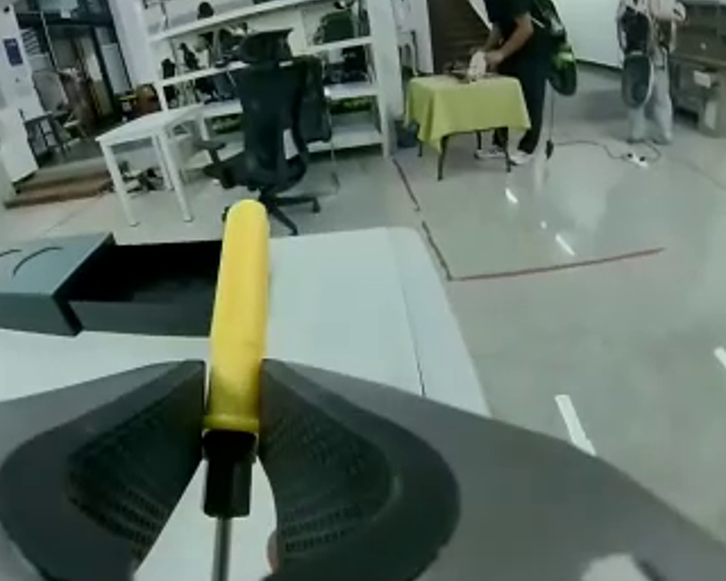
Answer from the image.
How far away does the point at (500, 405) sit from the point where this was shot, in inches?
47.6 inches

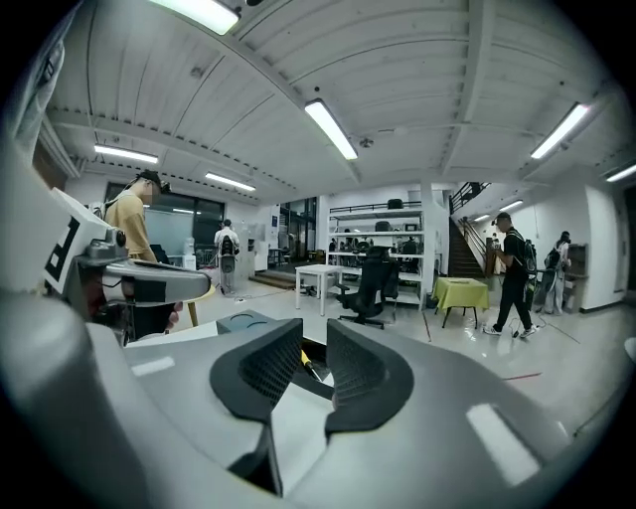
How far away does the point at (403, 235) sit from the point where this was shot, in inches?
103.5 inches

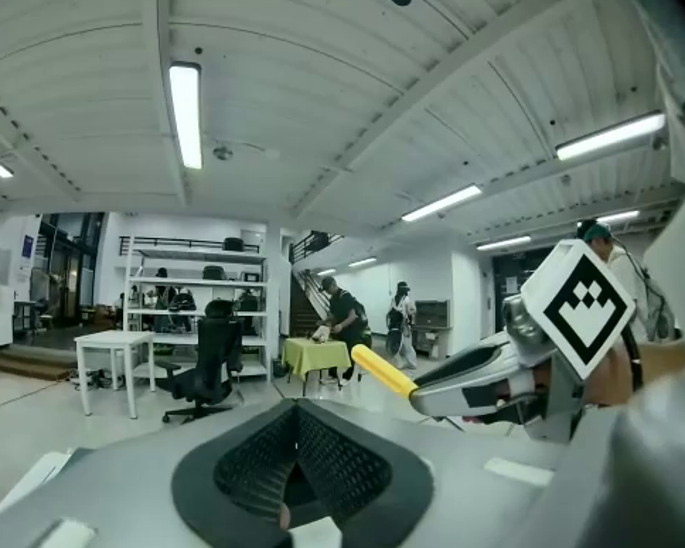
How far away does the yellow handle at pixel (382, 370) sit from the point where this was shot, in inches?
8.0 inches

